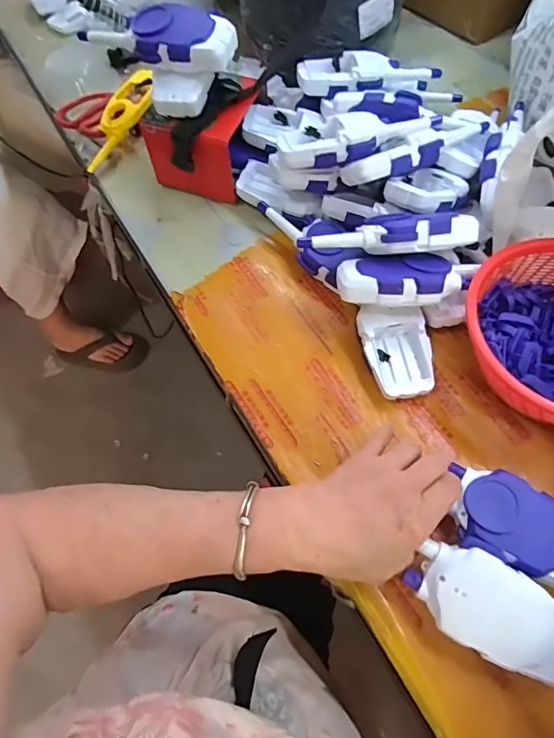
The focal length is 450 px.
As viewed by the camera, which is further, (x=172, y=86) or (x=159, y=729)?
(x=172, y=86)

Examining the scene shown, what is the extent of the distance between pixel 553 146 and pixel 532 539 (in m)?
0.426

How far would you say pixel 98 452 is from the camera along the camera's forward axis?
1164mm

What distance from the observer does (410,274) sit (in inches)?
15.71

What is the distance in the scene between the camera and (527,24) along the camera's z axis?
0.488 m

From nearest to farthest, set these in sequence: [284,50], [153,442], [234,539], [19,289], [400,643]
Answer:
1. [234,539]
2. [400,643]
3. [284,50]
4. [19,289]
5. [153,442]

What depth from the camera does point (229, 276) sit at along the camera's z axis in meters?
0.507

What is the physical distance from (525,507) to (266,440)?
8.72 inches

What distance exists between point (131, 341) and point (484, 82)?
3.187 ft

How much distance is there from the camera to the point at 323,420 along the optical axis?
0.433 meters

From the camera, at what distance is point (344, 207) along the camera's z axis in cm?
48.9

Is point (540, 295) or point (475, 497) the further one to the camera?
point (540, 295)

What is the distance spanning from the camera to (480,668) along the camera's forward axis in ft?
1.121

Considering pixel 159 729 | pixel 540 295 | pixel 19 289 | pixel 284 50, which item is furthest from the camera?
pixel 19 289

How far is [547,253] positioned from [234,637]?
17.57 inches

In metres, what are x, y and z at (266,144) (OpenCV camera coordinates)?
(-0.012, -0.270, 0.535)

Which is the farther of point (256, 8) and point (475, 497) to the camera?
point (256, 8)

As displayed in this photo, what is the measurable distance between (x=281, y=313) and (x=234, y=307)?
0.052m

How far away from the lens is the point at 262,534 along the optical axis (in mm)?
303

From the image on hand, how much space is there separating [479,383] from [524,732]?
0.271 metres

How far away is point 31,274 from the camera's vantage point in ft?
3.219

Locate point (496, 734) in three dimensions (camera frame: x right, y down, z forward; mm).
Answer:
(156, 259, 324)

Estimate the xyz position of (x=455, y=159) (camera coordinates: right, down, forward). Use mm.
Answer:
(195, -229, 477)
